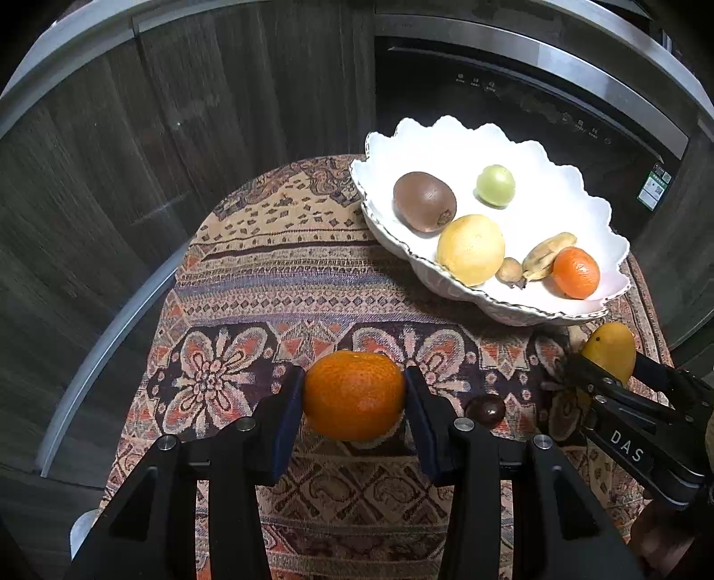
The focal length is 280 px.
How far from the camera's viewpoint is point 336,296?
225mm

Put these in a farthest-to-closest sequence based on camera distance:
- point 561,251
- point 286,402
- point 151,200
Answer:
point 151,200 → point 561,251 → point 286,402

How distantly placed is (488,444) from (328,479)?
0.409ft

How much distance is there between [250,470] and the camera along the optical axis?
0.197 feet

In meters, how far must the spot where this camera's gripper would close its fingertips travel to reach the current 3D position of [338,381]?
0.030

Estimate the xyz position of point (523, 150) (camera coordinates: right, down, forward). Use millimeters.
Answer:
(218, -196, 263)

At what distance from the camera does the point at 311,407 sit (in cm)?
10.2

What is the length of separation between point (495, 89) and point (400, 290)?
1.328ft

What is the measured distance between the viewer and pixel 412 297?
22.2 centimetres

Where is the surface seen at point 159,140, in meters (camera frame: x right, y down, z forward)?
(-0.234, -0.197, 0.226)

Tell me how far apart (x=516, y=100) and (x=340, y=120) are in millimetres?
347

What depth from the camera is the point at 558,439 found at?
0.486 ft

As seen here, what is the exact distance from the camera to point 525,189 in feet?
0.893

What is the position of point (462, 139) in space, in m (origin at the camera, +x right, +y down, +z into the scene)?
(0.136, -0.204, 0.280)

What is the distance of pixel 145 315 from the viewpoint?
32.6 centimetres

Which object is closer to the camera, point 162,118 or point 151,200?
point 162,118

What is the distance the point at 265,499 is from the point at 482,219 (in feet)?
0.828

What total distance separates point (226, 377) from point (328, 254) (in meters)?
0.140

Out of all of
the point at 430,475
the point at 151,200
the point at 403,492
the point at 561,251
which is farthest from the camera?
the point at 151,200

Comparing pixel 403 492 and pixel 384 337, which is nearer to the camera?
pixel 403 492

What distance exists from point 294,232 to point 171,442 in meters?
0.237

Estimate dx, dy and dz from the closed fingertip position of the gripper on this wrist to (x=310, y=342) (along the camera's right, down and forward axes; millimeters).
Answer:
(-32, -5, 72)

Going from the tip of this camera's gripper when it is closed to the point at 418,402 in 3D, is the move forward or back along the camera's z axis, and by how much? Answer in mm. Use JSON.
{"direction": "back", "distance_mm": 40}

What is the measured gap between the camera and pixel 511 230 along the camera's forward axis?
0.252 meters

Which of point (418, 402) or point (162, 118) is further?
point (162, 118)

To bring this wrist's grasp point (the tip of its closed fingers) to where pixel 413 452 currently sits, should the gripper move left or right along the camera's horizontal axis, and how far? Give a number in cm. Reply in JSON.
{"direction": "right", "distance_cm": 3.9}

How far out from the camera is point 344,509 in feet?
0.454
